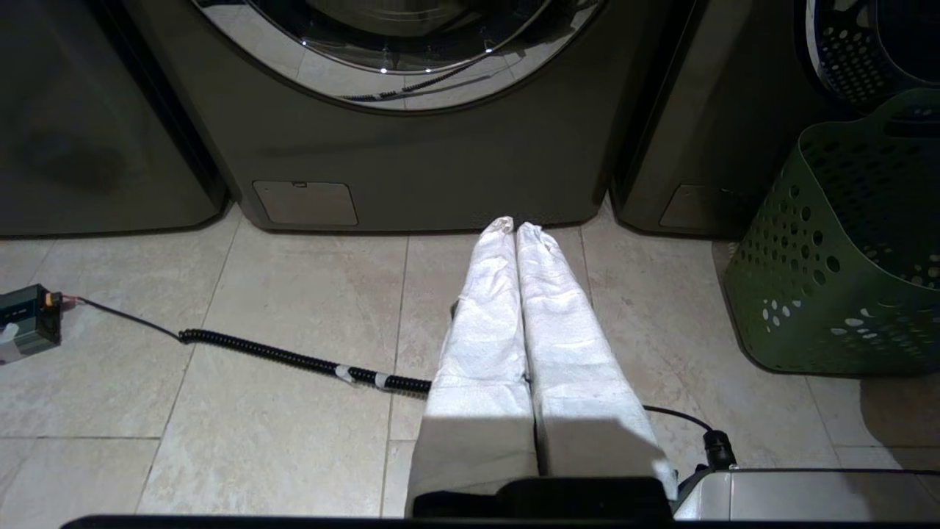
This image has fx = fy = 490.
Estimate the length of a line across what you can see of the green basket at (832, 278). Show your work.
True size ≈ 37.1 cm
Edge pixels: (832, 123), (832, 374)
Size in the image = 374 - 123 = 251 px
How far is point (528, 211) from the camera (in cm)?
87.2
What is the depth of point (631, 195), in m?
0.86
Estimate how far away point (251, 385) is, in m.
0.75
